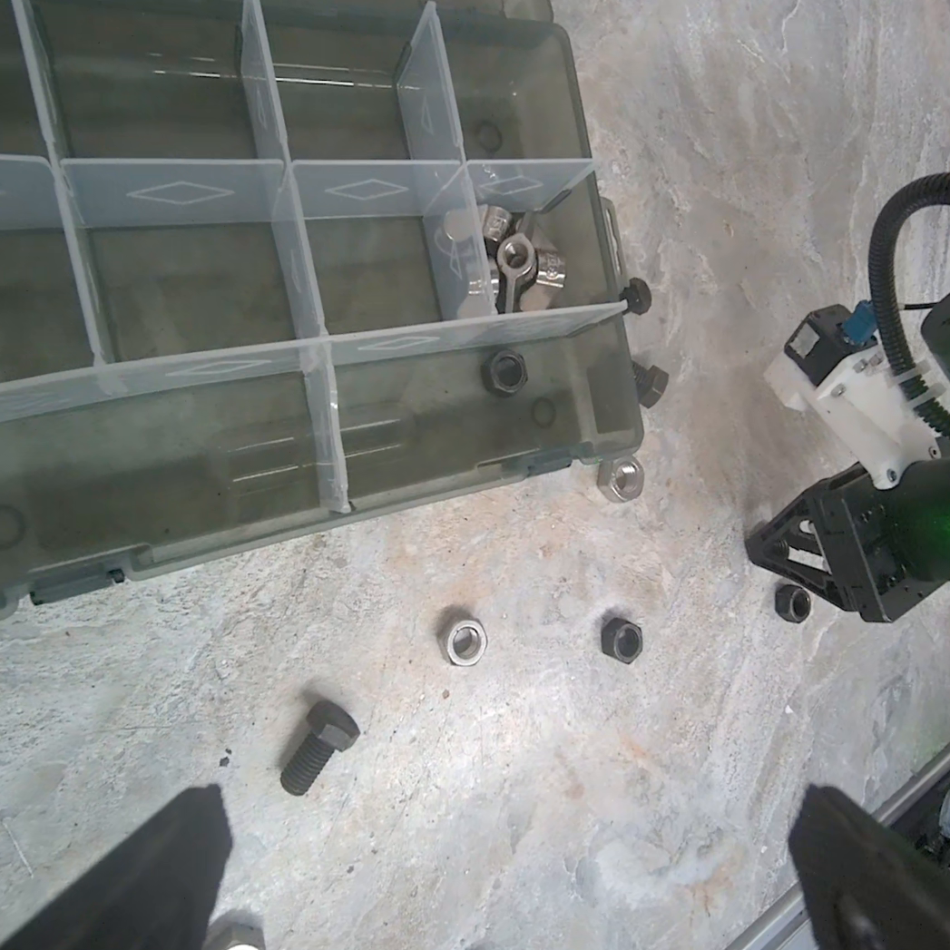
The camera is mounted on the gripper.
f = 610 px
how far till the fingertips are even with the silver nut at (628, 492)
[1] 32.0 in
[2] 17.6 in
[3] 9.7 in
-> [3]
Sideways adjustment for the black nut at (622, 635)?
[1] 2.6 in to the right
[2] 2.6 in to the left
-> [1]
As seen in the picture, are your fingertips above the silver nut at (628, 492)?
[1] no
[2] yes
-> [1]
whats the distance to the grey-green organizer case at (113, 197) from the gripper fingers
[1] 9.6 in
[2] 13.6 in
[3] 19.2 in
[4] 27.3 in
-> [1]
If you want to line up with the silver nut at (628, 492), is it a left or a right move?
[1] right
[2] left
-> [1]
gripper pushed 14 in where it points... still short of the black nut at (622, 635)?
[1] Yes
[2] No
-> [2]
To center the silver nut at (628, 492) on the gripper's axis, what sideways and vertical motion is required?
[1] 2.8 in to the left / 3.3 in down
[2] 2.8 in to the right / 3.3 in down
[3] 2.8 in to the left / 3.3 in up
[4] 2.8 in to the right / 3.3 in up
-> [2]
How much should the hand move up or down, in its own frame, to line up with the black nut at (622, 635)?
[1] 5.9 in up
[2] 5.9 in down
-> [2]
